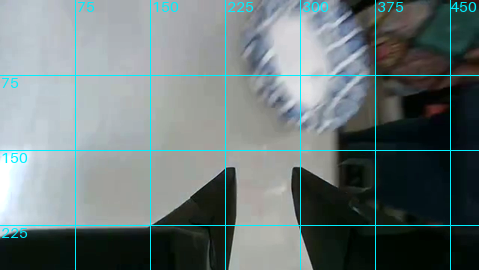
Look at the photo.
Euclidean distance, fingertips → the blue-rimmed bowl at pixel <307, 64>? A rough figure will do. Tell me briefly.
Something like 28 centimeters.
